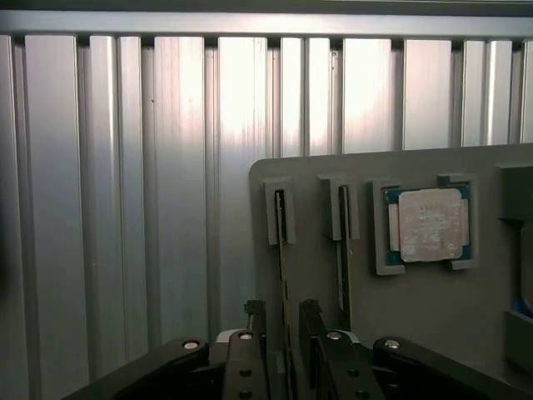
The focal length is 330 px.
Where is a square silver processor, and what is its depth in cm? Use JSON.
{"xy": [431, 221], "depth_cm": 19.5}
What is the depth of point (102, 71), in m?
0.205
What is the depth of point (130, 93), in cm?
20.7
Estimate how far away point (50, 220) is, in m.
0.207
